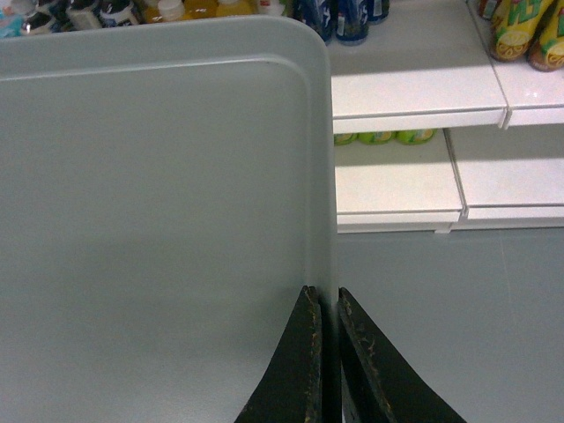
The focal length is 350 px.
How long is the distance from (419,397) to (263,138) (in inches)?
3.99

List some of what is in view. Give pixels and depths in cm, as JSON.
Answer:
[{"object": "tray", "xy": [159, 221], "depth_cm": 12.3}]

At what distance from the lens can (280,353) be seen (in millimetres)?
71

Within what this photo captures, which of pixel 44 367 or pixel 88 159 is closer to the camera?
pixel 44 367

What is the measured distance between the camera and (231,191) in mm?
125

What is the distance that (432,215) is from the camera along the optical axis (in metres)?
0.846

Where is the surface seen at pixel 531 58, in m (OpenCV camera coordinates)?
(0.457, -0.296, 0.656)

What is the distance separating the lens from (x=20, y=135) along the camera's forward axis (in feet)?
0.495

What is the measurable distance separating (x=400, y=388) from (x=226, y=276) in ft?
0.206

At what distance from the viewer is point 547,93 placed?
63.0cm

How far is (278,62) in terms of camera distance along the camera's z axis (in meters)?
0.152

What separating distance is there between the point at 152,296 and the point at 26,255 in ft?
0.172

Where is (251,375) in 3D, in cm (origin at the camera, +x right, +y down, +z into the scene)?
(-1.0, 4.4, 9.8)

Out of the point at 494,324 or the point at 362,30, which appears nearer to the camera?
the point at 362,30

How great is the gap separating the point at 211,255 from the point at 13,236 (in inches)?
3.02

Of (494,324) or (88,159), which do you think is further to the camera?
(494,324)

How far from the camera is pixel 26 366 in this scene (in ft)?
0.347

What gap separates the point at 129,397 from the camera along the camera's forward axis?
96mm
